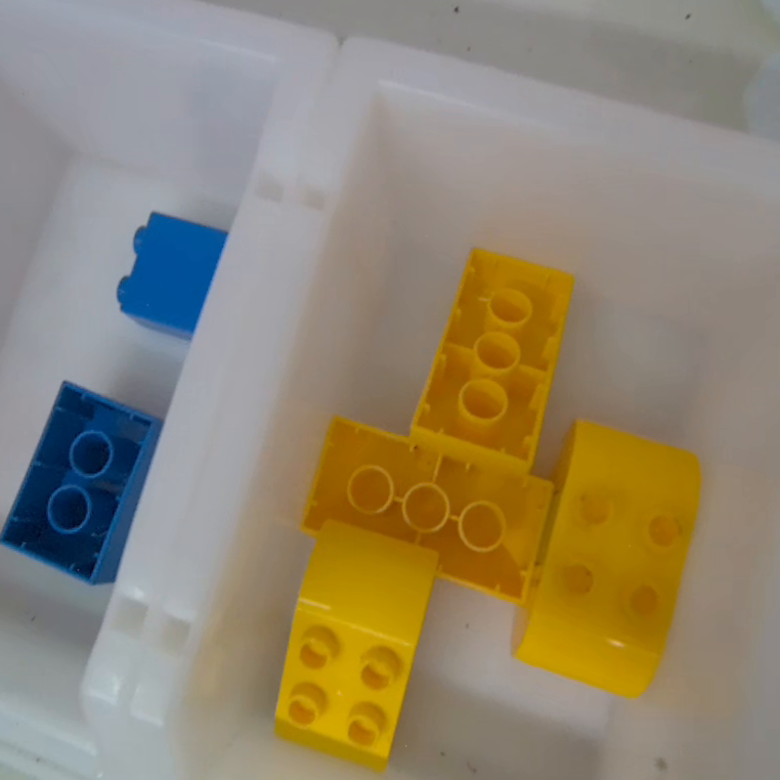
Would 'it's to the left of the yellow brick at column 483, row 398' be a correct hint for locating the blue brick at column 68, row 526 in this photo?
Yes.
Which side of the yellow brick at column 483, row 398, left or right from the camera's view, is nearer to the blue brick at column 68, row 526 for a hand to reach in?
Left.
